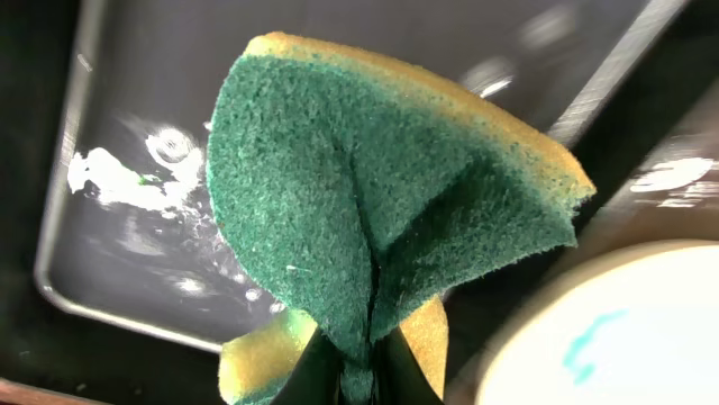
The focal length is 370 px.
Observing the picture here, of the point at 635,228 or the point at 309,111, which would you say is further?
the point at 635,228

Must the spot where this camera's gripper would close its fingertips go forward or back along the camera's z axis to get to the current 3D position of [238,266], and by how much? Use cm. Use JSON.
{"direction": "forward", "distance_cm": 7.0}

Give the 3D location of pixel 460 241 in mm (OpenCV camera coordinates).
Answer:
(18, 7, 64)

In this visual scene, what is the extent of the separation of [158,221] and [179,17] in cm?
8.1

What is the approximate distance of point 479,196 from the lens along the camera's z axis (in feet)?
0.206

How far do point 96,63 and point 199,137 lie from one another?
0.041 metres

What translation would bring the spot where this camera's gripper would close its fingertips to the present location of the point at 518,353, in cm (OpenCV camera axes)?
(8.8, 4.9, 10.3)

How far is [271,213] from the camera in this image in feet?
0.232

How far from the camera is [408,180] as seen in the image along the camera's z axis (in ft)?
0.215

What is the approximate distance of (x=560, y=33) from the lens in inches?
5.07

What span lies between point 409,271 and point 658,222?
0.170m

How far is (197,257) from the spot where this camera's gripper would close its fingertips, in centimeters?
9.8

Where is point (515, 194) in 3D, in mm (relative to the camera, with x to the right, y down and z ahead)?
(26, -2, 61)

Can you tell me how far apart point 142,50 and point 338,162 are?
10.3cm

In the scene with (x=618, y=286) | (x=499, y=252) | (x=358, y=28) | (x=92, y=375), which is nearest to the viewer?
(x=499, y=252)

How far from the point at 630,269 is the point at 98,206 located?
0.814 ft

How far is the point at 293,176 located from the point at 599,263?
0.176 metres

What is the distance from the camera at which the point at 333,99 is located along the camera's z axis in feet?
0.210

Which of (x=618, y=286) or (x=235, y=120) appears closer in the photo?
(x=235, y=120)

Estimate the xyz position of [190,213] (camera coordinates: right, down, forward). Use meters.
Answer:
(-0.071, 0.004, 0.153)

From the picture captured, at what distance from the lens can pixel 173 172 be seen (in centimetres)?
14.5

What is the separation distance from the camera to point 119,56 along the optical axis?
0.126 m

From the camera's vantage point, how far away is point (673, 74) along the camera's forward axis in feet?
0.442

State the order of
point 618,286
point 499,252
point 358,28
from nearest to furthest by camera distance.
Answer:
point 499,252 → point 358,28 → point 618,286

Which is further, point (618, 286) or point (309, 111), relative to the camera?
point (618, 286)

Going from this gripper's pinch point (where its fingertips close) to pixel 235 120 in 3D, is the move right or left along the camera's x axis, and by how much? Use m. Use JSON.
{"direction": "left", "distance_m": 0.022}

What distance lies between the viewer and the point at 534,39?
0.129 meters
